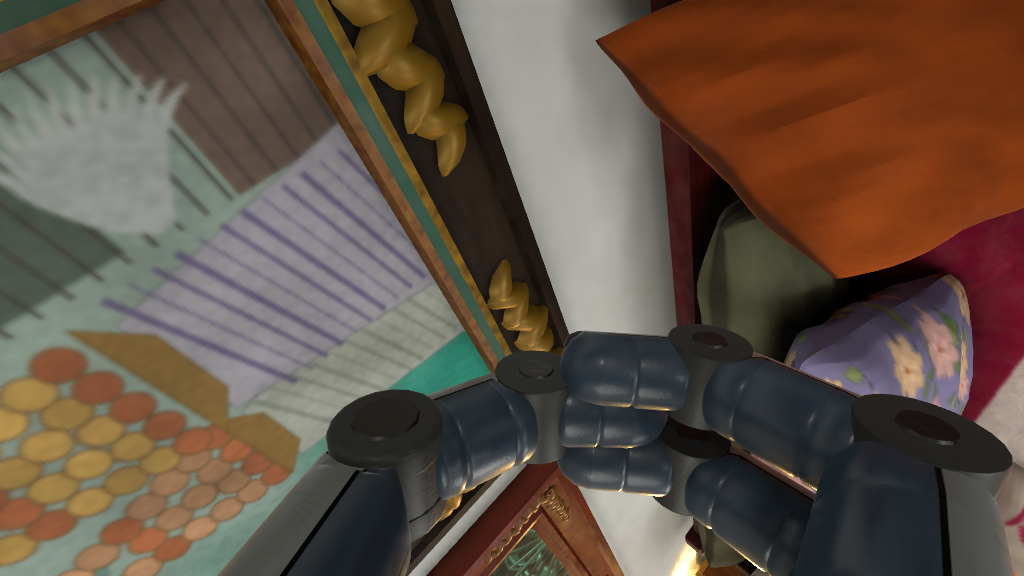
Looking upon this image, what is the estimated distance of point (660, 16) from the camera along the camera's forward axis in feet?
1.32

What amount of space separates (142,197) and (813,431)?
369mm

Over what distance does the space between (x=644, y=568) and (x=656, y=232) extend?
143.9cm

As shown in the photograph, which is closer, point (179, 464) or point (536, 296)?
point (179, 464)

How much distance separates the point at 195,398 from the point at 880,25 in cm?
60.4

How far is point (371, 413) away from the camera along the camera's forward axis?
8.0 centimetres

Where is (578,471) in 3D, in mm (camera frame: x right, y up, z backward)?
(15, -40, -97)

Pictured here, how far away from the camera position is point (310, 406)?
42.6 cm

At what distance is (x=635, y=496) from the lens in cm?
124.2

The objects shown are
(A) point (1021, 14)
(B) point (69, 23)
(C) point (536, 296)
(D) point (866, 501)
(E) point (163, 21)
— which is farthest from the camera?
(C) point (536, 296)

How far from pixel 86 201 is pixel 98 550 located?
28.1 cm

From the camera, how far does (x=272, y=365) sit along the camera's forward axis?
38.6cm

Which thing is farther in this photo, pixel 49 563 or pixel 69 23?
pixel 49 563

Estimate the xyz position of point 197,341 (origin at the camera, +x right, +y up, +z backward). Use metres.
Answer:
(-0.242, -0.041, -0.339)

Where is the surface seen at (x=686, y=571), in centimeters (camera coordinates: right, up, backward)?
(88.0, -143.0, -222.7)

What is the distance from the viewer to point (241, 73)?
0.969 ft

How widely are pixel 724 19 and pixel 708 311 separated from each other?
42.0 centimetres

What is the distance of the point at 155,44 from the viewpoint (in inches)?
10.38

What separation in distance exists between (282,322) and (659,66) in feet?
1.33

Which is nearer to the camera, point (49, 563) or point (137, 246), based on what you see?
point (137, 246)

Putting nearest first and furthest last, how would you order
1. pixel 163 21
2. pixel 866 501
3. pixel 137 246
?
pixel 866 501 → pixel 163 21 → pixel 137 246

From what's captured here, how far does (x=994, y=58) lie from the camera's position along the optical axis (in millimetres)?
323

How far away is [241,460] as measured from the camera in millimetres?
400
